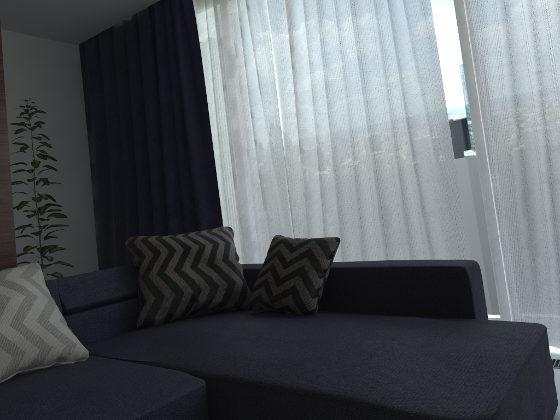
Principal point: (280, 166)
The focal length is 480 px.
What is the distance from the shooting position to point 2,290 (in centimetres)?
178

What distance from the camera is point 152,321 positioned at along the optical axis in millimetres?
2267

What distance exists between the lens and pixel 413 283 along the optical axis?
2028mm

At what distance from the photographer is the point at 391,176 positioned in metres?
2.81

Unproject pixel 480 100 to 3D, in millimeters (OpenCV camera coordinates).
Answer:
(1008, -335, 2430)

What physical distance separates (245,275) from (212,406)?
3.45ft

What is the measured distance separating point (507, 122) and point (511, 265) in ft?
2.31

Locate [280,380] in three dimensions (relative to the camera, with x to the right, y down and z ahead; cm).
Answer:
(0, 63, 143)

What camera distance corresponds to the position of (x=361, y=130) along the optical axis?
293 centimetres

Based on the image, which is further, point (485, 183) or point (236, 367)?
point (485, 183)

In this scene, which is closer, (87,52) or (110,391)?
(110,391)

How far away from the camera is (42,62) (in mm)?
4303

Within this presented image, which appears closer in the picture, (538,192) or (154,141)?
(538,192)

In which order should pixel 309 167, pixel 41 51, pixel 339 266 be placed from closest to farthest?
pixel 339 266, pixel 309 167, pixel 41 51

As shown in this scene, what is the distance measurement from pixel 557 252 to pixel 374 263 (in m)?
0.85

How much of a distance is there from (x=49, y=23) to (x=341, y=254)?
3089mm

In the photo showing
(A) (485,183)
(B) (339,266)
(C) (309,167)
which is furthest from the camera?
(C) (309,167)

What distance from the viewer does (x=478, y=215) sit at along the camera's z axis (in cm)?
259

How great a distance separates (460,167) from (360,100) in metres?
0.71

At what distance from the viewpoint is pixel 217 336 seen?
1.87 meters

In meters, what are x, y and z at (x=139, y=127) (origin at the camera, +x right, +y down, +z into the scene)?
(-1.18, -0.33, 4.05)

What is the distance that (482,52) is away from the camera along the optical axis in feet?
7.93

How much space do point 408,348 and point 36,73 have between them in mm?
3977
